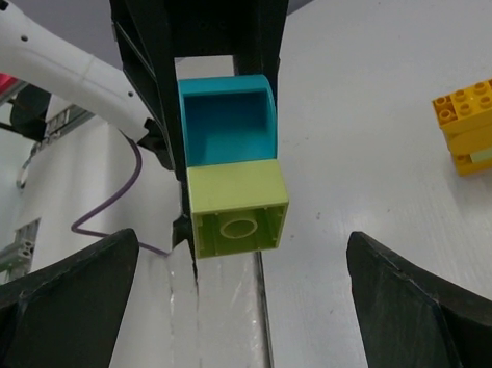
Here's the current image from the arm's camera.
which one is shorter in length in real life, the yellow lego at (480, 121) or the light green brick at (239, 200)?
the light green brick
Direction check: does moving the yellow lego at (480, 121) to the light green brick at (239, 200) mean going left or right in the image?
left
compared to the yellow lego at (480, 121), is the light green brick at (239, 200) farther from or closer to the camera?
closer
To reach the light green brick at (239, 200) in this image, which way should the yellow lego at (480, 121) go vertically?
down
